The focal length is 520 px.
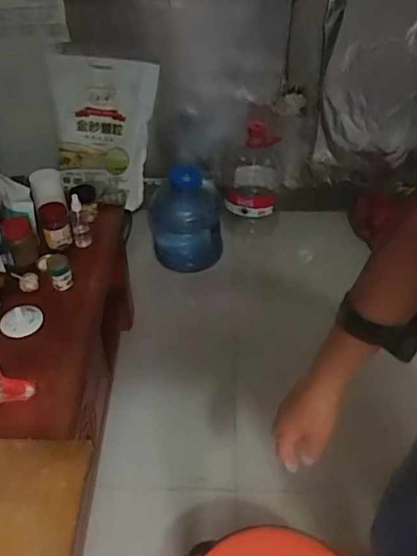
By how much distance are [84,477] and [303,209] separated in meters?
1.513

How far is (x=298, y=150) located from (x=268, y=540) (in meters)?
1.523

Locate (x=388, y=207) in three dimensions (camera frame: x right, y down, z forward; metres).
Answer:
(0.677, -0.267, 1.971)

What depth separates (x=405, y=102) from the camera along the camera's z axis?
186.1 centimetres

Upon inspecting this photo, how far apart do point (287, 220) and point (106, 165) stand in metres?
0.724

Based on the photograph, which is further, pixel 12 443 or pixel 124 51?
pixel 124 51

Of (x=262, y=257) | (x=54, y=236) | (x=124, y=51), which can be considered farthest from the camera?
(x=262, y=257)

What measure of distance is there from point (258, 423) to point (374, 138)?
1.158 metres

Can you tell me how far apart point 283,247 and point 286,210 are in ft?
0.482

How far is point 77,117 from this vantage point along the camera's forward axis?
6.207ft

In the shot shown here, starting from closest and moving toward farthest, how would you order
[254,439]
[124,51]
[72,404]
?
[72,404] < [254,439] < [124,51]

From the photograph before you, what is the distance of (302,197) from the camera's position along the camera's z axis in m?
2.079

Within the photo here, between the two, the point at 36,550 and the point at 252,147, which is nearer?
the point at 36,550

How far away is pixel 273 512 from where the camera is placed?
4.284 feet

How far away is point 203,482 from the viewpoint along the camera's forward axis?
134.2cm

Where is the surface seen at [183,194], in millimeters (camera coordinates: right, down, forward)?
(-86, -283, 1761)

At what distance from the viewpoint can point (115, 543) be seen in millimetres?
1189

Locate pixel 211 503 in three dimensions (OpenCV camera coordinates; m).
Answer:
(0.006, 0.570, 1.304)

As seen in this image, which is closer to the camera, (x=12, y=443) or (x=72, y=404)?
(x=12, y=443)

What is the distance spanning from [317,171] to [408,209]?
1.211ft

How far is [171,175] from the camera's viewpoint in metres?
1.700

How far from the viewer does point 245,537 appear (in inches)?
30.52

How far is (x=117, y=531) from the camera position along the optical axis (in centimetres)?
121.2
